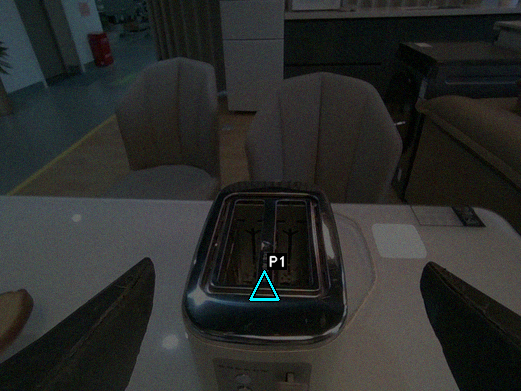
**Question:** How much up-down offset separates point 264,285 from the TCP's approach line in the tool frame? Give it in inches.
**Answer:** down by 6.0

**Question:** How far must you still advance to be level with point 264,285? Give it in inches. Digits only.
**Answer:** 5.8

